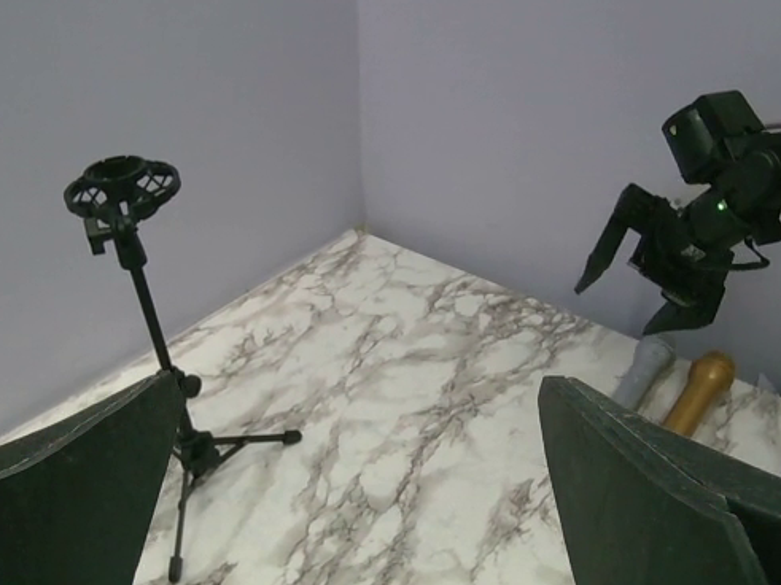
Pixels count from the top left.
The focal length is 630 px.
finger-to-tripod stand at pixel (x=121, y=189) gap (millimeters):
427
